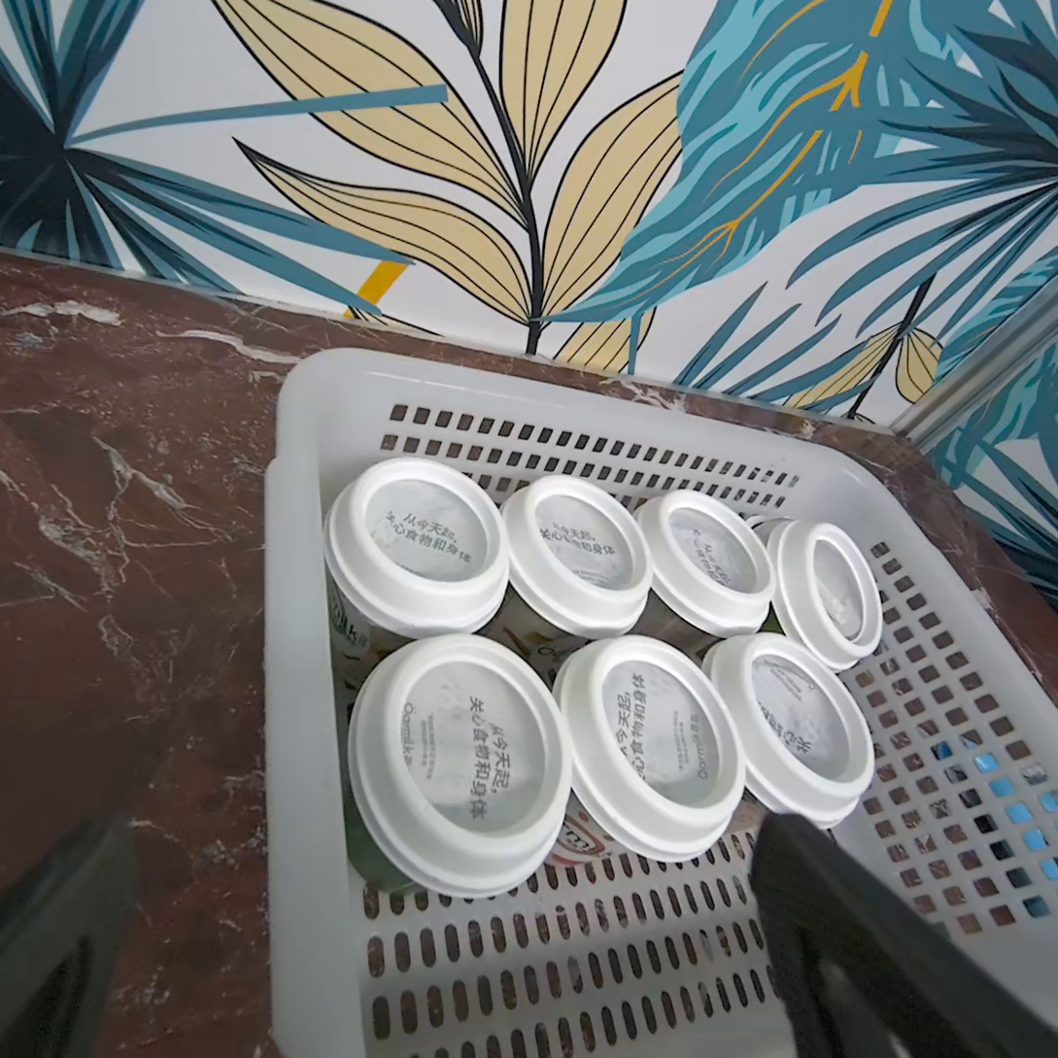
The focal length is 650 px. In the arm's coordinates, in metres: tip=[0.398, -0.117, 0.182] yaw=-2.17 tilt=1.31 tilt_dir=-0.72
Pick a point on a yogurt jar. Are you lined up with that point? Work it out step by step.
Yogurt jar: at (458, 760)
Where the gripper would land if lowered vertically: (318, 951)
Offset right in the picture ≈ 0.044 m
Offset up in the picture ≈ 0.056 m
Picture right, in the arm's axes = (cos(yaw), sin(yaw)) = (cos(-2.17), sin(-2.17)) = (-0.564, -0.826)
Picture up, in the arm's axes = (-sin(yaw), cos(yaw)) = (0.826, -0.564)
Move = offset right × picture right + offset up × picture up = 0.044 × (-0.564, -0.826) + 0.056 × (0.826, -0.564) = (0.021, -0.068) m
Target = tip + move = (0.398, -0.117) + (0.021, -0.068) = (0.419, -0.185) m
Distance to move = √(0.021² + (-0.068)²) = 0.071 m
Lined up (within 0.02 m)? 0.071 ≥ 0.02, so no
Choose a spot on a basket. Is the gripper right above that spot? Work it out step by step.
Basket: at (613, 958)
Where the gripper would land if lowered vertically: (318, 951)
Offset right in the picture ≈ 0.143 m
Offset up in the picture ≈ 0.030 m
Picture right, in the arm's axes = (cos(yaw), sin(yaw)) = (cos(-2.17), sin(-2.17)) = (-0.564, -0.826)
Picture up, in the arm's axes = (-sin(yaw), cos(yaw)) = (0.826, -0.564)
Move = offset right × picture right + offset up × picture up = 0.143 × (-0.564, -0.826) + 0.030 × (0.826, -0.564) = (-0.056, -0.135) m
Target = tip + move = (0.398, -0.117) + (-0.056, -0.135) = (0.342, -0.252) m
Distance to move = √((-0.056)² + (-0.135)²) = 0.146 m
Lined up (within 0.02 m)? 0.146 ≥ 0.02, so no
